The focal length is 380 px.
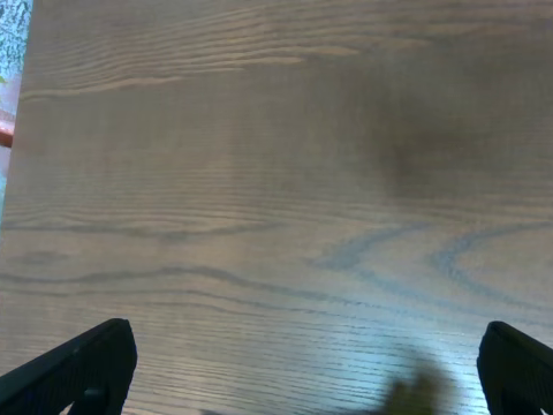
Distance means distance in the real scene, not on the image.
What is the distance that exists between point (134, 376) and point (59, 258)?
0.614ft

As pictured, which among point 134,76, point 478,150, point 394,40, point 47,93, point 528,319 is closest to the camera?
point 528,319

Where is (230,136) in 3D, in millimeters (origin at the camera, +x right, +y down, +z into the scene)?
(-51, -81, 433)

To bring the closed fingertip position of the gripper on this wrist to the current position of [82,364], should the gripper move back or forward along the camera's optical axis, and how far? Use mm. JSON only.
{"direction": "back", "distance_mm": 17}

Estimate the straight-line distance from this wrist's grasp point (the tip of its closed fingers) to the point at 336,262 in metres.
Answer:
0.279

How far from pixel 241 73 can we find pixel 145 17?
0.580 feet

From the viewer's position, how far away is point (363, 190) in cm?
36.7

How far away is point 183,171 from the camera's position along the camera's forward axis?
0.450 meters

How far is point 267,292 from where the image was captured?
0.391 metres

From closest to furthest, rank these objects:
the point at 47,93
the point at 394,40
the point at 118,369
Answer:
the point at 118,369 < the point at 394,40 < the point at 47,93

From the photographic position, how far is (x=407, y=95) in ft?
1.188

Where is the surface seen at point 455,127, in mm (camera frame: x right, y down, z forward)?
(169, -76, 341)

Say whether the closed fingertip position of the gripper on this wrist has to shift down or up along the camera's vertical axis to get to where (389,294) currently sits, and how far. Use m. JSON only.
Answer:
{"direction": "down", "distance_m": 0.048}

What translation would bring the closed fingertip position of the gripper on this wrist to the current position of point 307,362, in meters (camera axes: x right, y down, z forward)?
(0.024, 0.119, 0.271)

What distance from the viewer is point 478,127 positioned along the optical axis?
1.092 feet

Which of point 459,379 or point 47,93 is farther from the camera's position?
point 47,93

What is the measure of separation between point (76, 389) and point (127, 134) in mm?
459

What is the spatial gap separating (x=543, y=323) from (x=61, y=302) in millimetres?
536

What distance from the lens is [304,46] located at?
0.412m

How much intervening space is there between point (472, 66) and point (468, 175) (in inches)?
4.19

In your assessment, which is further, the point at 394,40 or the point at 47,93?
the point at 47,93

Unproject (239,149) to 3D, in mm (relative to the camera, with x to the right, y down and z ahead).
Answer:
(-41, -66, 426)

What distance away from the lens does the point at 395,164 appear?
0.358m

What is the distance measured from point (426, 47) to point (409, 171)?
126 mm

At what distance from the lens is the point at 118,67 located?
1.685 feet

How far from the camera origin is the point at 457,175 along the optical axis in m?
0.335

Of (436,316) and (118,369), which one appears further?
(436,316)
